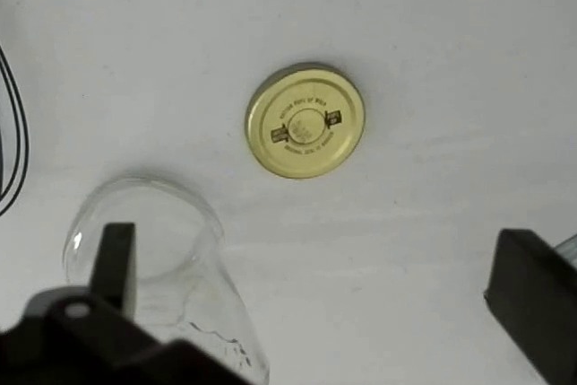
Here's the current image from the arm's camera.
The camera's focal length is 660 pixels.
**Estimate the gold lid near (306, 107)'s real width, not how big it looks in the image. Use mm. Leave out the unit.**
66

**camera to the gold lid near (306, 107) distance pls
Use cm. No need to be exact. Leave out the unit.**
36

